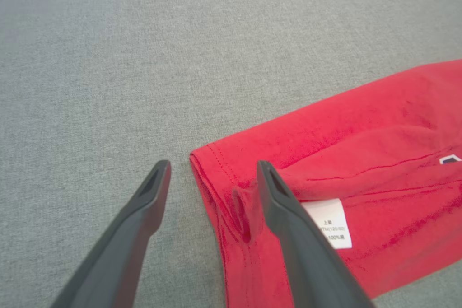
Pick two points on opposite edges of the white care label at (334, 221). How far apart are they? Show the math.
True span ≈ 3.3 cm
Endpoints: (319, 200), (351, 244)
Apparent span = √((351 − 319)² + (244 − 200)²) = 54 px
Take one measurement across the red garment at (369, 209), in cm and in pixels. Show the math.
True span ≈ 14.2 cm
Endpoints: (331, 97), (396, 287)
Apparent span = √((396 − 331)² + (287 − 97)²) = 201 px
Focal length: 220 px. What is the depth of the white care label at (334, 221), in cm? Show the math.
Distance from the camera = focal length × true span / apparent span = 220 × 3.3 / 54 = 13.4 cm
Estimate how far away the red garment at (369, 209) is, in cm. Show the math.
Distance from the camera = focal length × true span / apparent span = 220 × 14.2 / 201 = 15.5 cm
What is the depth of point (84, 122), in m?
0.173
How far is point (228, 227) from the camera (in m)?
0.140
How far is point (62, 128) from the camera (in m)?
0.170
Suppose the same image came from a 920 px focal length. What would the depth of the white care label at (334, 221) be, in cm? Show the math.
Distance from the camera = focal length × true span / apparent span = 920 × 3.3 / 54 = 56.2 cm
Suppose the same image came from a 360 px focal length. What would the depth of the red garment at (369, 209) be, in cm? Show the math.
Distance from the camera = focal length × true span / apparent span = 360 × 14.2 / 201 = 25.4 cm
